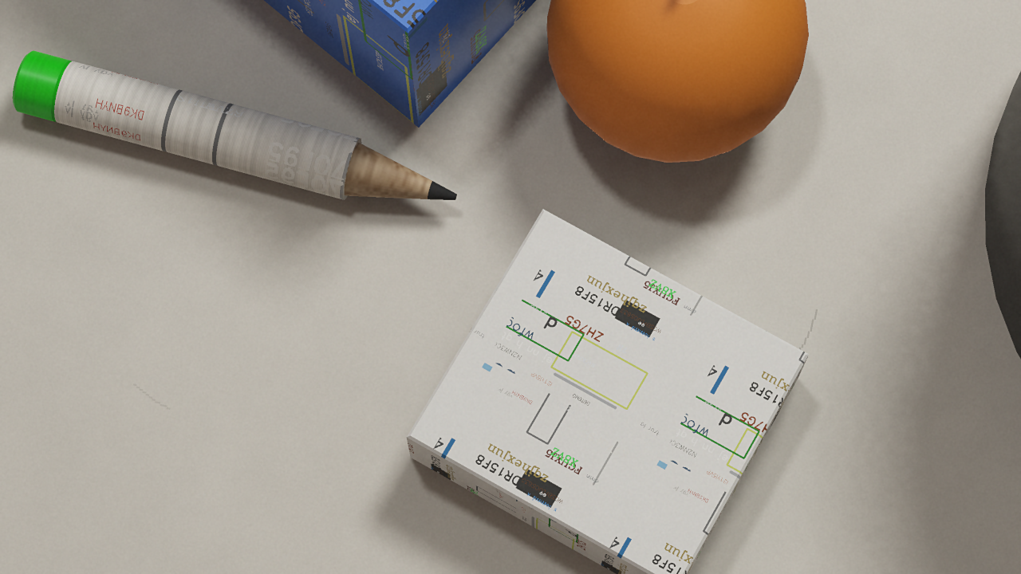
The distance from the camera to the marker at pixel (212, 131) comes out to twenty-nine inches.
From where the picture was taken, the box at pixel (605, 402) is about twenty-eight inches away.
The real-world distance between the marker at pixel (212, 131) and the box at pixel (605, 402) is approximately six inches.
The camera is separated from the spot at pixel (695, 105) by twenty-eight inches.
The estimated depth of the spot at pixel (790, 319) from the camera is twenty-nine inches.
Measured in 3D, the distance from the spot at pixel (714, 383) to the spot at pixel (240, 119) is six inches.
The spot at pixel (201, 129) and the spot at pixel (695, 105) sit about six inches from each other.
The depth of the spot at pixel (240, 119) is twenty-nine inches.
